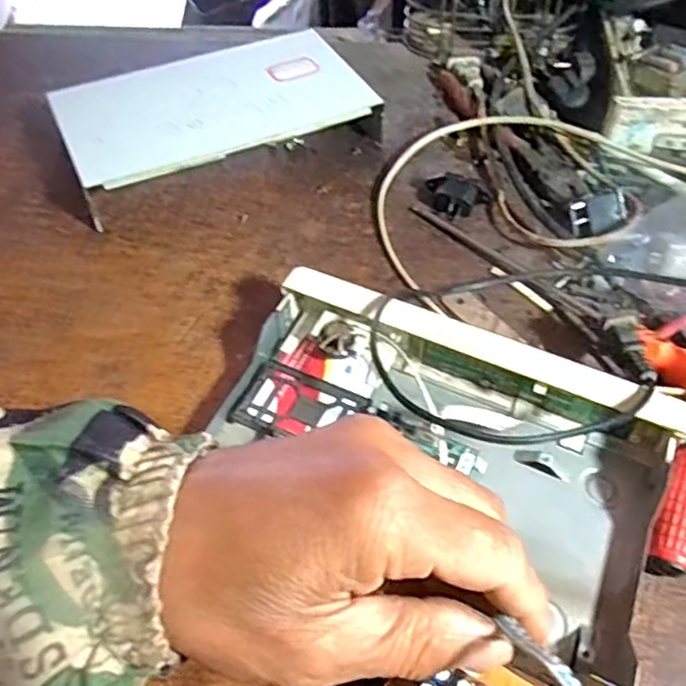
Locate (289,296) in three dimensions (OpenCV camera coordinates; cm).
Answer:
(-3.1, -2.7, 37.2)

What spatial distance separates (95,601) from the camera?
0.181 meters

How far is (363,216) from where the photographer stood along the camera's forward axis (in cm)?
46.2

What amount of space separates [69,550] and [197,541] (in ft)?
0.113

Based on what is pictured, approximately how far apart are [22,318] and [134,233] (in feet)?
0.310

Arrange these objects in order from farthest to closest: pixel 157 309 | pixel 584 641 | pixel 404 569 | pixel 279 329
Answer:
pixel 157 309, pixel 279 329, pixel 584 641, pixel 404 569

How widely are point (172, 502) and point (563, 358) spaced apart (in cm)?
26.6

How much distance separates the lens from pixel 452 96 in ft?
1.779

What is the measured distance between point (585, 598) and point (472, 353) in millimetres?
135

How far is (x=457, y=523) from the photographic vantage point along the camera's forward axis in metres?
0.184

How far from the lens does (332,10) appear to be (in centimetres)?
180.4

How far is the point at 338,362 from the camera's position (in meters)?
0.366

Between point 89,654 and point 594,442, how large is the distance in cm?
26.5

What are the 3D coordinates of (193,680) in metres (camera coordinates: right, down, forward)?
(-0.064, 0.145, 0.278)

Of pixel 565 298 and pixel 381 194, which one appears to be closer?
pixel 565 298

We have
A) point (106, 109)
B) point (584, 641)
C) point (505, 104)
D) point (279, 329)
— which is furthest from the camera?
point (505, 104)

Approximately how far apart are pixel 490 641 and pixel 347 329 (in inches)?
7.58

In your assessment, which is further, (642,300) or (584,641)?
(642,300)

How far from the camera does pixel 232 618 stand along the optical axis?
18.1 centimetres

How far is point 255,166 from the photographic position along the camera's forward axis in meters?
0.501

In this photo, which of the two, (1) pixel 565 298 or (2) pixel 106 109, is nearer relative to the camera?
(1) pixel 565 298

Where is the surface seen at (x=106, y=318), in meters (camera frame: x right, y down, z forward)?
(-0.148, -0.016, 0.405)

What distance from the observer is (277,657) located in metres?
0.181
